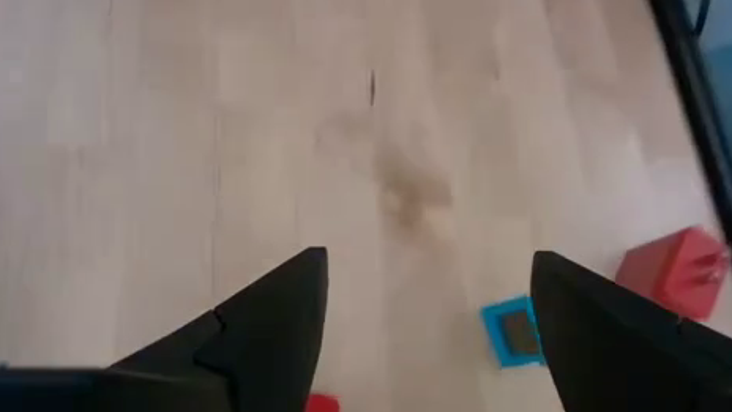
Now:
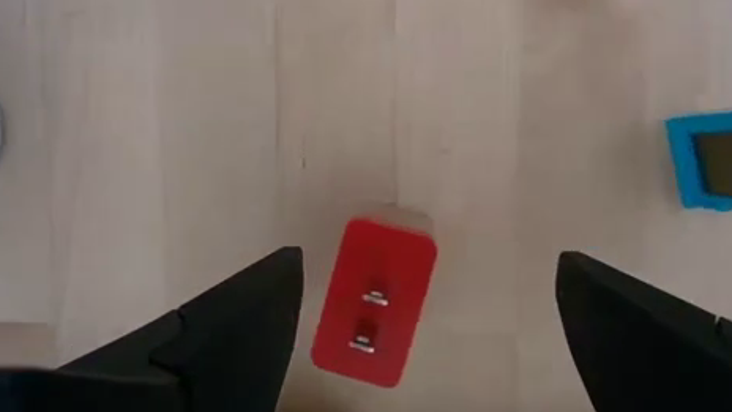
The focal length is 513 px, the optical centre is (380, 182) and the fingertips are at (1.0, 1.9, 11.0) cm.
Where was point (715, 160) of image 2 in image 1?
[510, 331]
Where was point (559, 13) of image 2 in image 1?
[404, 244]
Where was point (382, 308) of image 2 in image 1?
out of view
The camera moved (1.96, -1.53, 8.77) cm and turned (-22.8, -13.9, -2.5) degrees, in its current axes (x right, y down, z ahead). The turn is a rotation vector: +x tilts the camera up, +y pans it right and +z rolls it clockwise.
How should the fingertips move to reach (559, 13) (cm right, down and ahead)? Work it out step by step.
Match in image 1: (404, 244)
Lens distortion: small
Without the rotation = (404, 244) rotated by (22.8, 13.9, 2.5) degrees = (539, 37)
Shift in y = 37 - 13 = 24 px
Pixels from centre = 37 - 182 = -145 px
Depth = (focal length * move down - pixels from centre * move ahead) / shift = (513 * (-1.53) - (-145) * 8.77) / 24 = (-784.89 - (-1271.65)) / 24 = 486.76 / 24 = 20.3 cm
Right of the camera = (x - centre x) * depth / focal length = (559 - 380) * 20.3 / 513 = 7.1 cm
Down from the camera = (y - centre y) * depth / focal length = (13 - 182) * 20.3 / 513 = -6.7 cm
Offset = (right, down, depth) - fingertips = (7.1, -6.7, 20.3) - (1.0, 1.9, 11.0) = (6.1, -8.6, 9.3) cm
Between the fingers? no
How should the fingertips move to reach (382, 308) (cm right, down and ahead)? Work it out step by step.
Match in image 1: out of view, so can't triangulate
Depth ≈ 14.6 cm
Right of the camera = (x - centre x) * depth / focal length = (382 - 380) * 14.6 / 513 = 0.1 cm
Down from the camera = (y - centre y) * depth / focal length = (308 - 182) * 14.6 / 513 = 3.6 cm
Offset = (right, down, depth) - fingertips = (0.1, 3.6, 14.6) - (1.0, 1.9, 11.0) = (-0.9, 1.7, 3.6) cm
Between the fingers? no
